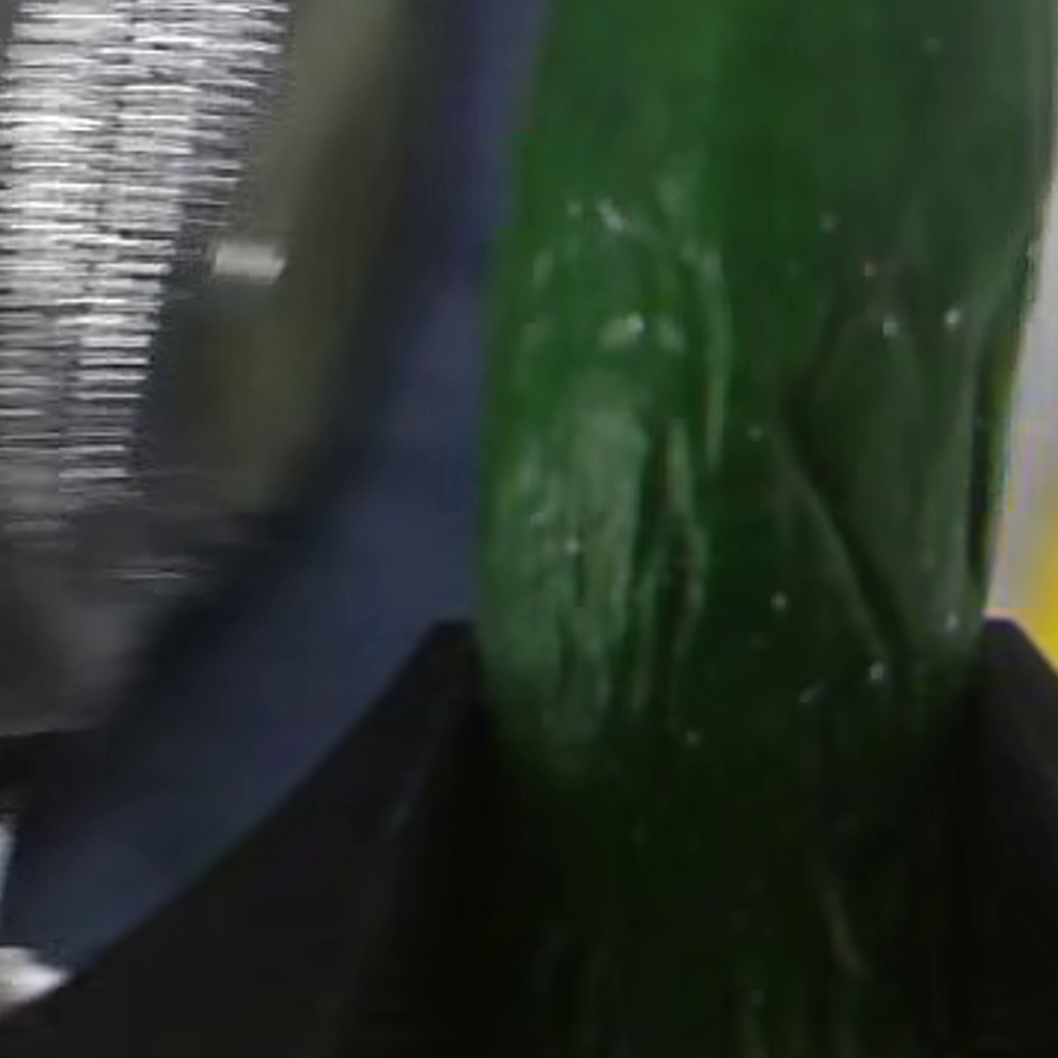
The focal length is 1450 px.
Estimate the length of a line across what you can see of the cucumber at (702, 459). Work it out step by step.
Physical size ≈ 3.5 cm
Endpoints: (486, 439), (997, 487)
Apparent size = sqrt((997 - 486)^2 + (487 - 439)^2) = 513 px
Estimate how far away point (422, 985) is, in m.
0.085
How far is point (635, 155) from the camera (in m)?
0.087
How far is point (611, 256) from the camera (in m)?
0.087
